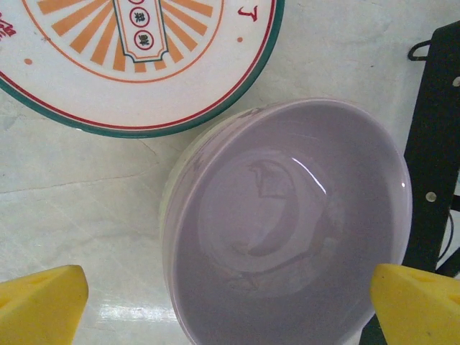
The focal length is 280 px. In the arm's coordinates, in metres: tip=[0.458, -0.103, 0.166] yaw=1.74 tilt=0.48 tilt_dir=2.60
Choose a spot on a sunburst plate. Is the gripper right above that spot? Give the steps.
Sunburst plate: pixel (108, 72)
Spot straight below the gripper: (170, 201)
Gap right in the image ≈ -0.040 m
Gap up in the image ≈ 0.092 m
Image right, in the arm's axes = (cos(yaw), sin(yaw)) = (cos(1.74), sin(1.74)) = (-0.168, 0.986)
Image up, in the arm's axes = (-sin(yaw), cos(yaw)) = (-0.986, -0.168)
Move = gap right × image right + gap up × image up = -0.040 × (-0.168, 0.986) + 0.092 × (-0.986, -0.168) = (-0.084, -0.055) m
Target = tip + move = (0.458, -0.103) + (-0.084, -0.055) = (0.374, -0.158) m
Distance to move = √((-0.084)² + (-0.055)²) = 0.100 m
Lined up (within 0.02 m)? 0.100 ≥ 0.02, so no
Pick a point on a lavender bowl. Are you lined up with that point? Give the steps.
Lavender bowl: pixel (287, 223)
Spot straight below the gripper: (170, 201)
Gap right in the image ≈ 0.084 m
Gap up in the image ≈ -0.016 m
Image right, in the arm's axes = (cos(yaw), sin(yaw)) = (cos(1.74), sin(1.74)) = (-0.168, 0.986)
Image up, in the arm's axes = (-sin(yaw), cos(yaw)) = (-0.986, -0.168)
Move = gap right × image right + gap up × image up = 0.084 × (-0.168, 0.986) + (-0.016) × (-0.986, -0.168) = (0.002, 0.086) m
Target = tip + move = (0.458, -0.103) + (0.002, 0.086) = (0.460, -0.017) m
Distance to move = √(0.002² + 0.086²) = 0.086 m
Lined up (within 0.02 m)? 0.086 ≥ 0.02, so no
